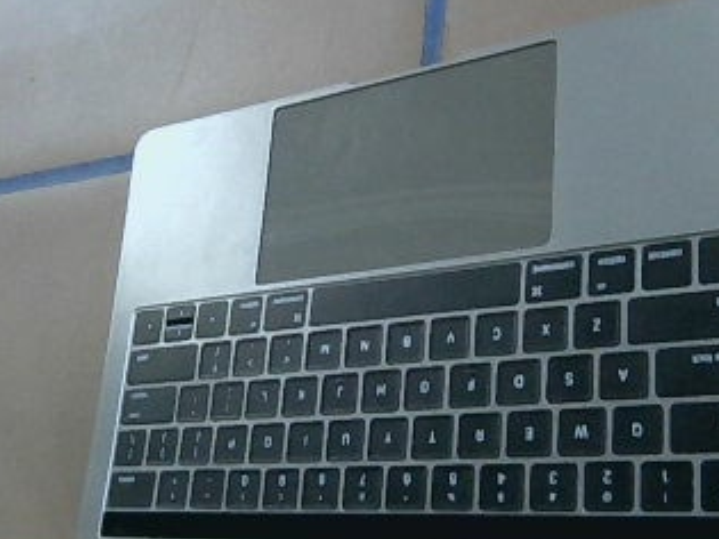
**What's the range from the camera to the surface at (83,202) (cm)? Round it. Answer in a sentence.**
As far as I can tell, the surface at (83,202) is 55 cm from the camera.

**What's the range from the camera to the surface at (67,279) (cm)? Round it. Answer in a sentence.**
As far as I can tell, the surface at (67,279) is 53 cm from the camera.

**What's the range from the camera to the surface at (17,441) (cm)? Round it. Answer in a sentence.**
As far as I can tell, the surface at (17,441) is 51 cm from the camera.

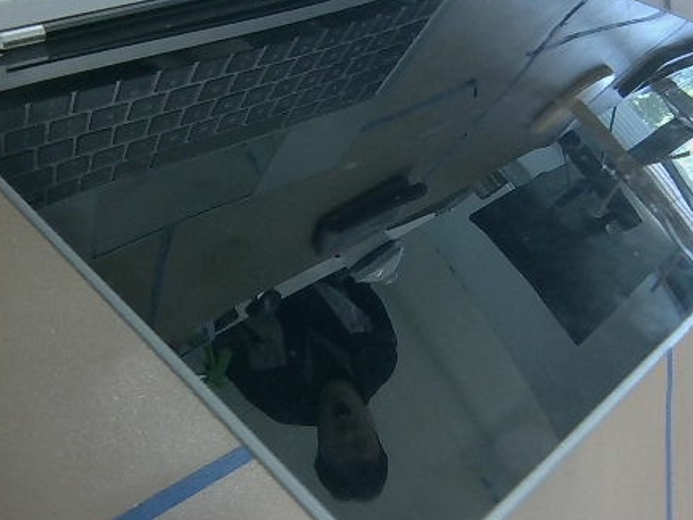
**What's the range from the camera to the surface at (592,223) (cm)? Round it. Answer in a sentence.**
As far as I can tell, the surface at (592,223) is 19 cm from the camera.

**What's the range from the camera to the surface at (302,274) (cm)? Round it. Answer in a sentence.**
As far as I can tell, the surface at (302,274) is 17 cm from the camera.

**What's the range from the camera to the surface at (245,88) (cm)? Round it. Answer in a sentence.**
As far as I can tell, the surface at (245,88) is 23 cm from the camera.

